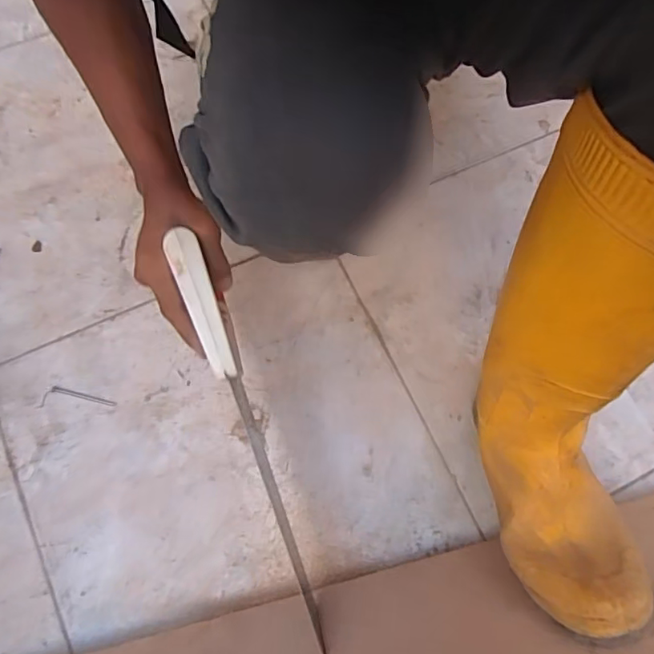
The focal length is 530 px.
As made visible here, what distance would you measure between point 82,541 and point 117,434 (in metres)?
0.106

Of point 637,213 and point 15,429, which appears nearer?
point 637,213

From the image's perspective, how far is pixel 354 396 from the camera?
57.9cm

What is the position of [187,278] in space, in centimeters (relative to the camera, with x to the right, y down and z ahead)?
(-11.1, -3.9, 42.5)

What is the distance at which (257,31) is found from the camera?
0.354m

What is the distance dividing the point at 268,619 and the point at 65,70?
681 mm

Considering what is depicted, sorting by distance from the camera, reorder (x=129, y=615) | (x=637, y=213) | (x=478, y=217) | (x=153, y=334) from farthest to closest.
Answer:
1. (x=478, y=217)
2. (x=153, y=334)
3. (x=129, y=615)
4. (x=637, y=213)

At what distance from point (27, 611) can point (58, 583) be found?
3.5 cm

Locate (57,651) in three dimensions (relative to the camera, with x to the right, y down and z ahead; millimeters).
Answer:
(-252, 303, 498)

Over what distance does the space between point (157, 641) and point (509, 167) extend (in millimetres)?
642

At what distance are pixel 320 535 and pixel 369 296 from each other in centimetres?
26.0

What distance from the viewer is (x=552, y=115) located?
2.240 ft

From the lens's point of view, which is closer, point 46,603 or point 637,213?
point 637,213

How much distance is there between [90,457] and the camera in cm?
55.1

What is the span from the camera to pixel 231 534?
53.2 cm

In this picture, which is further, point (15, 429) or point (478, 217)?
point (478, 217)

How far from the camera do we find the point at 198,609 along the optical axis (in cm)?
51.2

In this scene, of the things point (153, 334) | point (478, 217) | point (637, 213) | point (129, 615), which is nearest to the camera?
point (637, 213)

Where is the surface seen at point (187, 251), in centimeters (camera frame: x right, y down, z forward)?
(-11.2, -6.1, 42.7)

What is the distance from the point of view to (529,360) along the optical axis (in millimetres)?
357

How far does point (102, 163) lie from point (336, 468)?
452mm

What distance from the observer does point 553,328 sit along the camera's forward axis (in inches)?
12.86

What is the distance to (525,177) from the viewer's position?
2.168 feet
